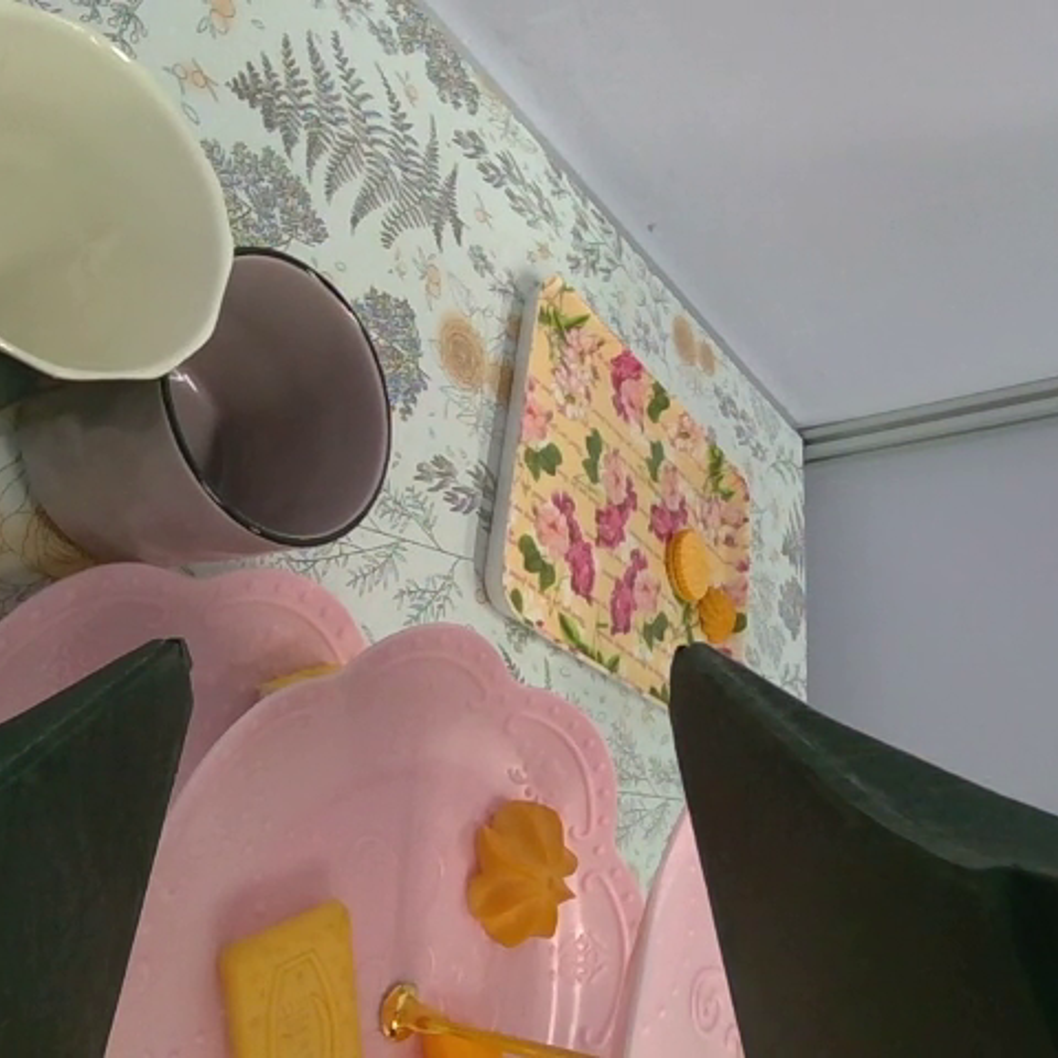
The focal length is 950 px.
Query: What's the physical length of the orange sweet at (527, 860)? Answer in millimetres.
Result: 42 mm.
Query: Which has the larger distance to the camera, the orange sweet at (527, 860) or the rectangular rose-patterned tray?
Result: The rectangular rose-patterned tray.
